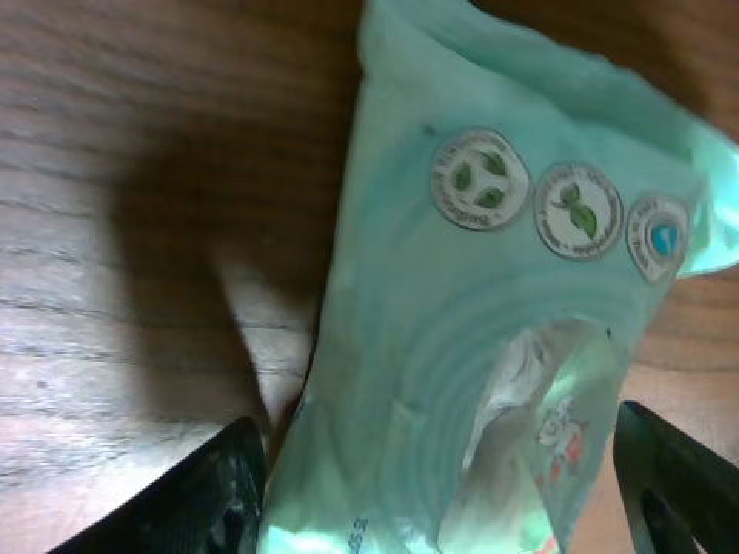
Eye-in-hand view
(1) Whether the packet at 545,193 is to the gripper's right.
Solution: Yes.
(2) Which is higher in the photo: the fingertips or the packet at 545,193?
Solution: The packet at 545,193.
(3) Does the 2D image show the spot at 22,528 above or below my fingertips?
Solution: Below.
